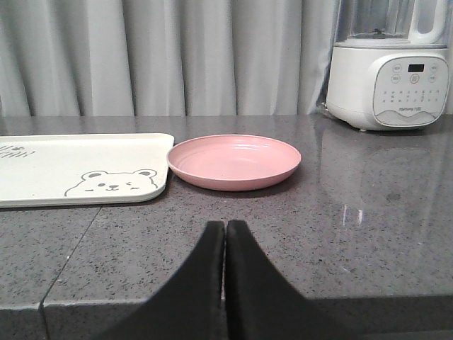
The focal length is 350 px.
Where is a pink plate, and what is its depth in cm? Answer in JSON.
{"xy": [219, 162], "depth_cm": 55.0}
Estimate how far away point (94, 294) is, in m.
0.286
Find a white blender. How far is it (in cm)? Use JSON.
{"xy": [389, 77], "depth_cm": 66.0}
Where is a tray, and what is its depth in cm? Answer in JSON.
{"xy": [54, 169], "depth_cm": 52.4}
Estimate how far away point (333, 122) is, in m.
0.818
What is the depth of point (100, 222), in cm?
39.1
